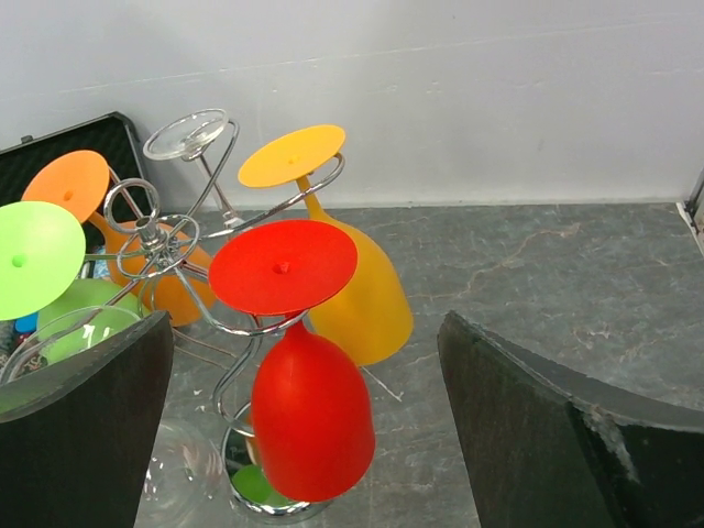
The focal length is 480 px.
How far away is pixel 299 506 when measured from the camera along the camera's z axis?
46.3 centimetres

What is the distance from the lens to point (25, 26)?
672mm

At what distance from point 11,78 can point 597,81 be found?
884 millimetres

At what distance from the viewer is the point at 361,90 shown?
26.33 inches

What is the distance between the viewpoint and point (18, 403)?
7.3 centimetres

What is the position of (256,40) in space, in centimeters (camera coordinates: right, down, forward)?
(-13.1, -30.6, 64.0)

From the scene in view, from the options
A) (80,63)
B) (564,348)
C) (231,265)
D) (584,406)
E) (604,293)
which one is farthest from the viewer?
(80,63)

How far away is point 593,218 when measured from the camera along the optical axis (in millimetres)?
686

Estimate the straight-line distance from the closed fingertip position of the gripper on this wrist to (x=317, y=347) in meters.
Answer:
0.129

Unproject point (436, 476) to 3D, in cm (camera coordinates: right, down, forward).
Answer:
(8.3, 21.2, 47.9)

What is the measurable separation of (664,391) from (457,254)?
280mm

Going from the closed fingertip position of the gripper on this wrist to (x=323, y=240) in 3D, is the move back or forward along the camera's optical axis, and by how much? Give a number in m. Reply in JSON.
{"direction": "forward", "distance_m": 0.098}

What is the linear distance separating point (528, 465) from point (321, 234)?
0.175m

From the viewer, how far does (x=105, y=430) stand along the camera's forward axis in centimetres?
9.5

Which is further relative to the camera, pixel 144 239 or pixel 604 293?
pixel 604 293

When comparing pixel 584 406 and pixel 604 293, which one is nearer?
pixel 584 406

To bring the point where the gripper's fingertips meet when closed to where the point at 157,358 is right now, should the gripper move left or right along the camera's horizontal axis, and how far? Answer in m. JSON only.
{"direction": "left", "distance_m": 0.039}

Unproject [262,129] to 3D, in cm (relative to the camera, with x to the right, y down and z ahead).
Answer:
(-14.2, -21.3, 74.2)

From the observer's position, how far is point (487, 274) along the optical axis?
2.117 ft

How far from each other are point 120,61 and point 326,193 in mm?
378

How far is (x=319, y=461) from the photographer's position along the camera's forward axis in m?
0.282

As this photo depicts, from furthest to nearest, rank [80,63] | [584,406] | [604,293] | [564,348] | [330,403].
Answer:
[80,63] → [604,293] → [564,348] → [330,403] → [584,406]

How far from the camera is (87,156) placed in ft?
1.084

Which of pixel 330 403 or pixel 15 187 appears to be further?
pixel 15 187

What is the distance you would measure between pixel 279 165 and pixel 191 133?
0.093m

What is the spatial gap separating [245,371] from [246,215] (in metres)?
0.319

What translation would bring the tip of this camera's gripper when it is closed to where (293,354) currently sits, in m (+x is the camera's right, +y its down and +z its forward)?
(-0.019, 0.034, 0.118)
